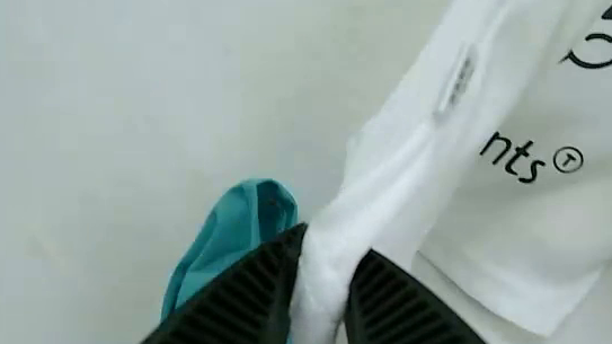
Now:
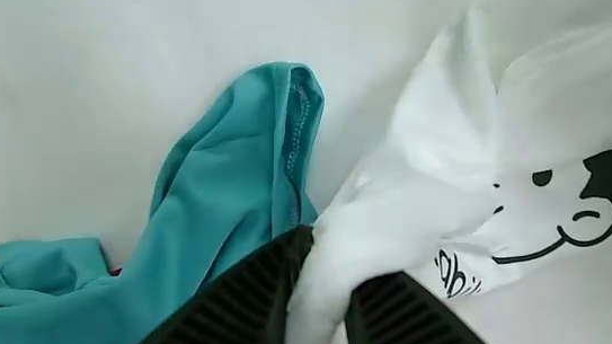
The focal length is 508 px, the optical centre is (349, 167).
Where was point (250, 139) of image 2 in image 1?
[239, 252]
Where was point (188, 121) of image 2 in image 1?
[187, 243]
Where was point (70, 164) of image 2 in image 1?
[93, 300]
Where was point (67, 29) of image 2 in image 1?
[78, 180]
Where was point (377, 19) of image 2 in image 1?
[336, 122]
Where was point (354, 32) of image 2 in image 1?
[318, 137]
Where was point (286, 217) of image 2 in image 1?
hidden
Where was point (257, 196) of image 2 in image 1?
hidden
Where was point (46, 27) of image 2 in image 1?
[62, 181]
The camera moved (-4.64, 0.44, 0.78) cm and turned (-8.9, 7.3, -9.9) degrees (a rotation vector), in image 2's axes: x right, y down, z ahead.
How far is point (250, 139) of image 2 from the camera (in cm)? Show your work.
Match in image 1: (239, 252)
Lens distortion: small
Corrected for the turn = (239, 252) rotated by (8.9, -7.3, 9.9) degrees = (164, 148)
Parallax in x = 164 - 250 = -86 px
Pixels from centre = 164 - 349 = -185 px
Depth = (focal length * move right - pixels from centre * move ahead) / parallax = (508 * (-4.64) - (-185) * 0.78) / (-86) = (-2357.12 - (-144.3)) / (-86) = -2212.82 / (-86) = 25.7 cm
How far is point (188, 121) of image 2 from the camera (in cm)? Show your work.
Match in image 1: (187, 243)
Lens distortion: small
Corrected for the turn = (187, 243) rotated by (8.9, -7.3, 9.9) degrees = (109, 130)
Parallax in x = 109 - 188 = -79 px
Pixels from centre = 109 - 349 = -240 px
Depth = (focal length * move right - pixels from centre * move ahead) / parallax = (508 * (-4.64) - (-240) * 0.78) / (-79) = (-2357.12 - (-187.2)) / (-79) = -2169.92 / (-79) = 27.5 cm
